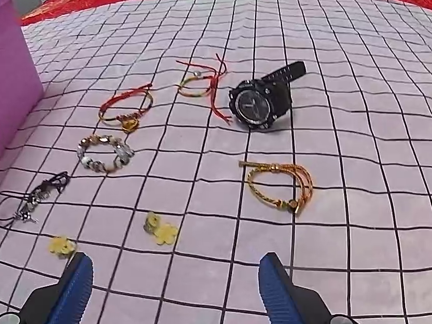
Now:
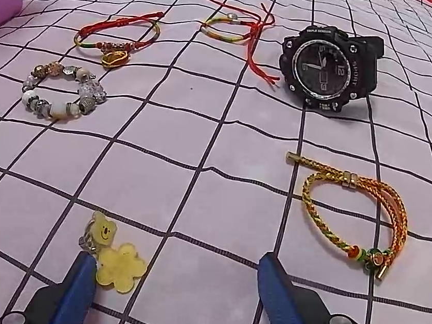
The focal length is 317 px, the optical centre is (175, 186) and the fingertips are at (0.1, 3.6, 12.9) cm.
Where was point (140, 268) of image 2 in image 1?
[175, 231]
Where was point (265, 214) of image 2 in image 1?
[231, 193]
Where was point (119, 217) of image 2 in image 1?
[159, 212]
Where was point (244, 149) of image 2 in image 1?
[216, 165]
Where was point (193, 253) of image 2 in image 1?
[199, 219]
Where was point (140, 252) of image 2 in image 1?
[173, 225]
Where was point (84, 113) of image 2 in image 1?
[124, 164]
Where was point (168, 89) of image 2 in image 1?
[168, 139]
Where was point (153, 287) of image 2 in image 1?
[183, 238]
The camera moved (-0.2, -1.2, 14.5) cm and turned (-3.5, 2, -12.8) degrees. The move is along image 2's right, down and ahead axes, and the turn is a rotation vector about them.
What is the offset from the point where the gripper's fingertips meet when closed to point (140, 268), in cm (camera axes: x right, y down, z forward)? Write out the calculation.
In image 1: (175, 231)
Lens distortion: small
Corrected for the turn = (175, 231) rotated by (3.5, -2, 12.8) degrees = (156, 209)
Shift in y = 209 - 268 = -59 px
Pixels from centre = 209 - 186 = 23 px
Depth = (focal length · move down - pixels from centre · move ahead) / shift = (317 · (-1.2) - 23 · 14.5) / (-59) = (-380.4 - 333.5) / (-59) = -713.9 / (-59) = 12.1 cm
Right of the camera = (x - centre x) · depth / focal length = (140 - 175) · 12.1 / 317 = -1.3 cm
Down from the camera = (y - centre y) · depth / focal length = (268 - 186) · 12.1 / 317 = 3.1 cm
From the fingertips = (right, down, depth) - fingertips = (-1.3, 3.1, 12.1) - (0.1, 3.6, 12.9) = (-1.4, -0.5, -0.8) cm
Is that point where the fingertips would close? yes
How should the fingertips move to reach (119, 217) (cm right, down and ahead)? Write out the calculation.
In image 1: (159, 212)
Lens distortion: small
Corrected for the turn = (159, 212) rotated by (3.5, -2, 12.8) degrees = (145, 187)
Shift in y = 187 - 217 = -30 px
Pixels from centre = 187 - 186 = 1 px
Depth = (focal length · move down - pixels from centre · move ahead) / shift = (317 · (-1.2) - 1 · 14.5) / (-30) = (-380.4 - 14.5) / (-30) = -394.9 / (-30) = 13.2 cm
Right of the camera = (x - centre x) · depth / focal length = (119 - 175) · 13.2 / 317 = -2.3 cm
Down from the camera = (y - centre y) · depth / focal length = (217 - 186) · 13.2 / 317 = 1.3 cm
From the fingertips = (right, down, depth) - fingertips = (-2.3, 1.3, 13.2) - (0.1, 3.6, 12.9) = (-2.4, -2.3, 0.3) cm
Is that point where the fingertips would close? no
